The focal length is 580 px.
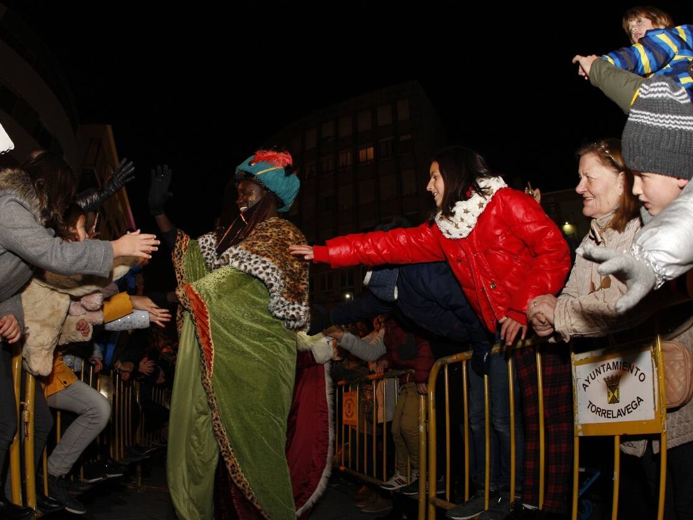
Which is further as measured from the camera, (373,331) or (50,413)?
(373,331)

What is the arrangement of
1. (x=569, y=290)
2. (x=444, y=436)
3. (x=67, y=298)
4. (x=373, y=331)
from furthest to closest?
(x=373, y=331)
(x=444, y=436)
(x=67, y=298)
(x=569, y=290)

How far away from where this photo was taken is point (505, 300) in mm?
3286

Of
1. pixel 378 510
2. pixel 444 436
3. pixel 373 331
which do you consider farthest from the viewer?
pixel 373 331

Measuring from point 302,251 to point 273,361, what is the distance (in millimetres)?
675

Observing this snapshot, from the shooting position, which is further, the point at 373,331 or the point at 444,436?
the point at 373,331

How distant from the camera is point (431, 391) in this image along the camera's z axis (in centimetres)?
421

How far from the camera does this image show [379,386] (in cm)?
649

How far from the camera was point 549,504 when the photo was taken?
118 inches

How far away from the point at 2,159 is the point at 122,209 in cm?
5048

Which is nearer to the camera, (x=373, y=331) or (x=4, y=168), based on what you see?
(x=4, y=168)

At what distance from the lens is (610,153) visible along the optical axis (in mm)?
3124

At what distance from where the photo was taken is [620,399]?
2.61 meters

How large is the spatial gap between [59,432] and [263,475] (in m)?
2.29

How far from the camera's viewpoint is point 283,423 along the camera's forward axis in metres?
3.41

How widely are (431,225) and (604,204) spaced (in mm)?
1042

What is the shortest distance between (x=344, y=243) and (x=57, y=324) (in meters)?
1.89

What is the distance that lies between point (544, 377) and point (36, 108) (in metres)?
33.2

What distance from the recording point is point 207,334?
11.0 feet

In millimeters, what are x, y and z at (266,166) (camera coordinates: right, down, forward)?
(-526, -614, 3831)

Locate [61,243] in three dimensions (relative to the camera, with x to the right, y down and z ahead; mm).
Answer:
(-1519, -86, 3077)

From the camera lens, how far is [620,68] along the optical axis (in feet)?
9.89

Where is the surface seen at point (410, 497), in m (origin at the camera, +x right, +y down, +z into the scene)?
(0.55, 2.05, 5.02)
